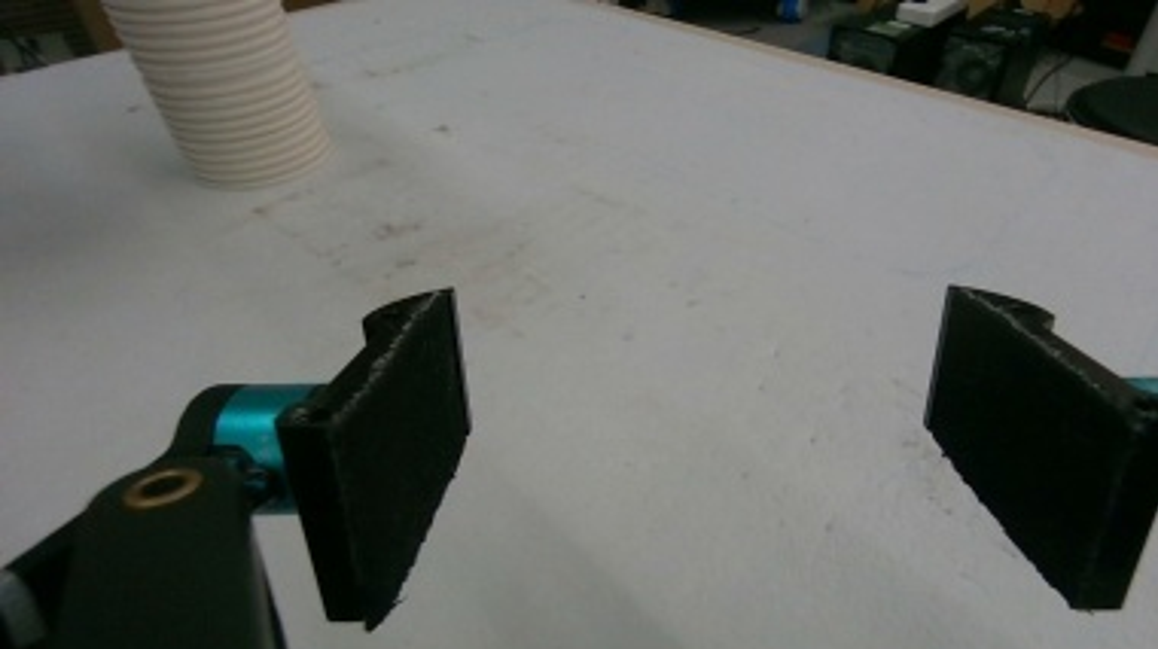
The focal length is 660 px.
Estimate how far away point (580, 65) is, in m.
0.477
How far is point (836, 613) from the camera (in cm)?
16.9
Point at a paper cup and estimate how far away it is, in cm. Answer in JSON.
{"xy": [211, 53], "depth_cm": 30.2}
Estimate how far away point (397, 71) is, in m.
0.468
